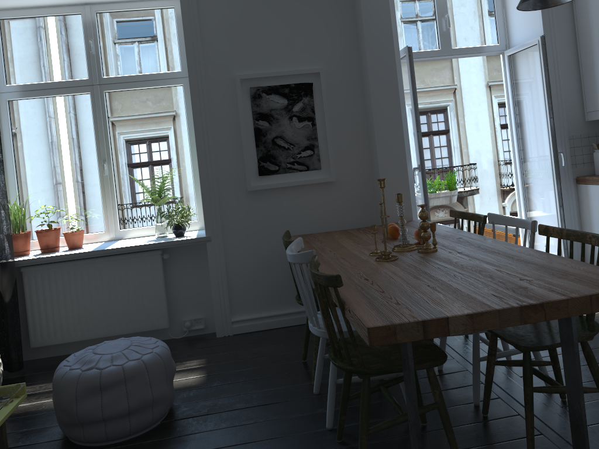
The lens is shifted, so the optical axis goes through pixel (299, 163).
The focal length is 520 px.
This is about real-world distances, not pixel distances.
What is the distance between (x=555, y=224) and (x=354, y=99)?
11499mm

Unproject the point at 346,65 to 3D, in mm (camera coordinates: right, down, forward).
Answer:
(367, -774, 4067)

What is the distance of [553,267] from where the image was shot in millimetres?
2079

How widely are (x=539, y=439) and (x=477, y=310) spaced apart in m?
0.92

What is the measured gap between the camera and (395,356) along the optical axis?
6.68 feet

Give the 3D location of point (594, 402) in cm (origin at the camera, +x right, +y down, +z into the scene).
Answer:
(136, 110, 237)

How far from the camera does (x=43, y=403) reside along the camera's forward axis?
3032mm

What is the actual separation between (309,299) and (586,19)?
133 inches

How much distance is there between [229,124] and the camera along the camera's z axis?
12.9ft

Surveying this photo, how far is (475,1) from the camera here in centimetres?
2520

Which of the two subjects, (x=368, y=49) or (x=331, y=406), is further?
(x=368, y=49)

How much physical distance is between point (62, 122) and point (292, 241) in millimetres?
2475

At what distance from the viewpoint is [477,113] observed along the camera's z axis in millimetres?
12920

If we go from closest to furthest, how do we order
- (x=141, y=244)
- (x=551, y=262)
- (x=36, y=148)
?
(x=551, y=262) → (x=141, y=244) → (x=36, y=148)

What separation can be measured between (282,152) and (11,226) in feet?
6.99

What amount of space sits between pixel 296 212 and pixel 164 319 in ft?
4.19

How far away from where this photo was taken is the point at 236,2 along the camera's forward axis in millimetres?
3963

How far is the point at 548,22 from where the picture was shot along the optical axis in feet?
14.0

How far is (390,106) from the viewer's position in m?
3.90

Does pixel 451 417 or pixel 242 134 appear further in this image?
pixel 242 134

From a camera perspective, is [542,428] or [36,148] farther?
[36,148]

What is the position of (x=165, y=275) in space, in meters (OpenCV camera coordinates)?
(-1.04, 0.87, 3.98)

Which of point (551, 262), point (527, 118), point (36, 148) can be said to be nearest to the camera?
point (551, 262)
